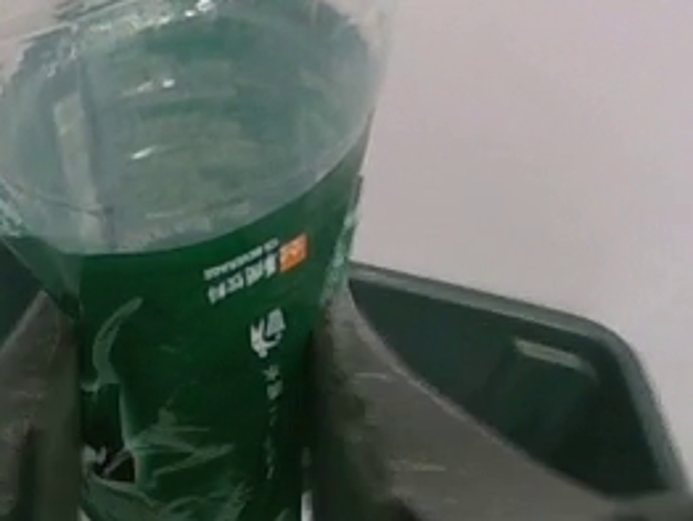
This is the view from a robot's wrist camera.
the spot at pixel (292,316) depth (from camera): 13.6 centimeters.
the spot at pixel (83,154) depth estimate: 12.6 centimeters.
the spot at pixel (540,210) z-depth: 42.9 centimeters.
